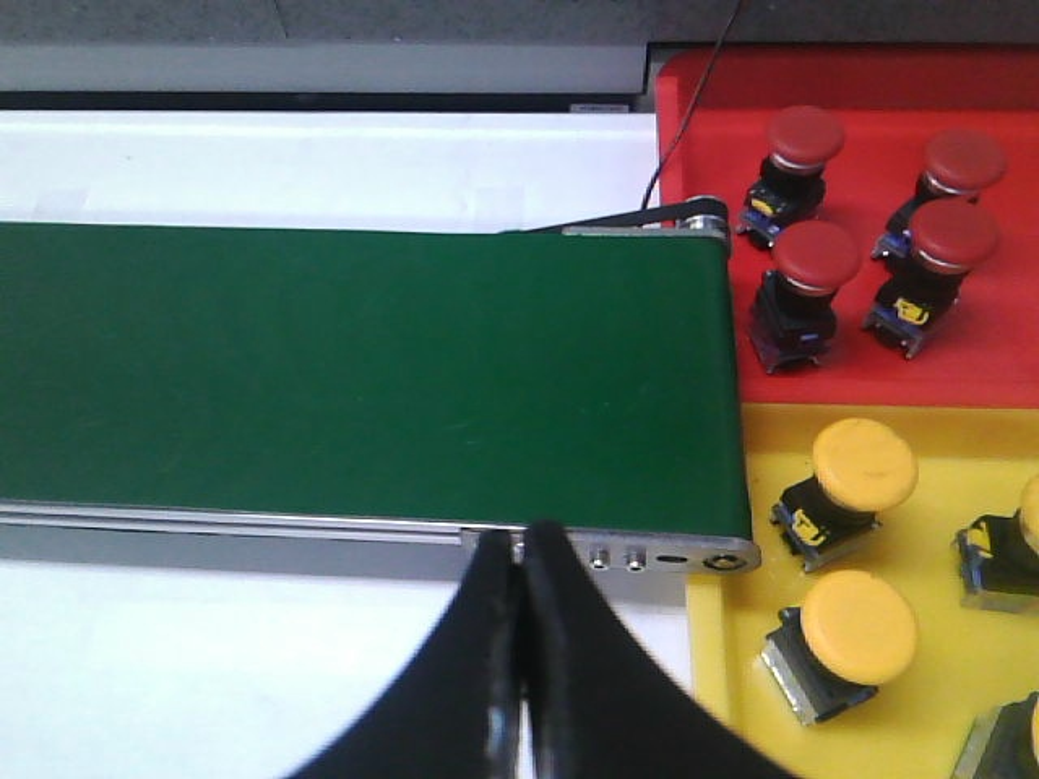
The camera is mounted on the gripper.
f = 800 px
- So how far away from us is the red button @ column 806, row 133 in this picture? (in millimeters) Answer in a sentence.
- The photo places the red button @ column 806, row 133 at a depth of 399 mm.
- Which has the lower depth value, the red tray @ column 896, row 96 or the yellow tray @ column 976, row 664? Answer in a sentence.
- Weighing the red tray @ column 896, row 96 against the yellow tray @ column 976, row 664 for camera distance, the nearer is the yellow tray.
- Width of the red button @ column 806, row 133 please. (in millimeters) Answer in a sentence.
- A grasp on the red button @ column 806, row 133 requires a jaw opening of about 36 mm.
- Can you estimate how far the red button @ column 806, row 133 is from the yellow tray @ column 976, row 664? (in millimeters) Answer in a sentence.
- The distance separating the yellow tray @ column 976, row 664 and the red button @ column 806, row 133 is roughly 252 mm.
